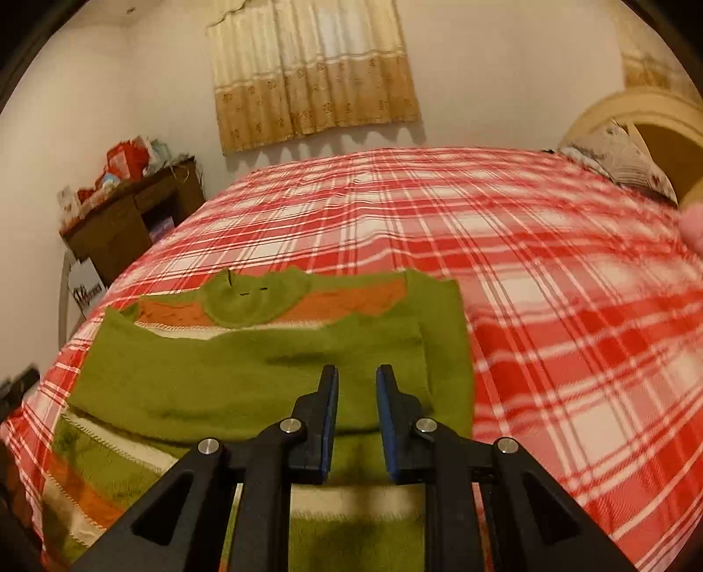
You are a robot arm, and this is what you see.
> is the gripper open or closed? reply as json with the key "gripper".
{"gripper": "open"}
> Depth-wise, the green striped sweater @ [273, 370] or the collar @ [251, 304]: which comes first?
Looks like the green striped sweater.
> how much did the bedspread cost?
can't tell from the photo
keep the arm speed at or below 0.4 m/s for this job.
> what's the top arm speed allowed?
the arm can go up to 0.4 m/s.
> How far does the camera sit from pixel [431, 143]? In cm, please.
Roughly 170.1 centimeters from the viewpoint.
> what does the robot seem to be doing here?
it looks like it's folding a piece of clothing on a bed.
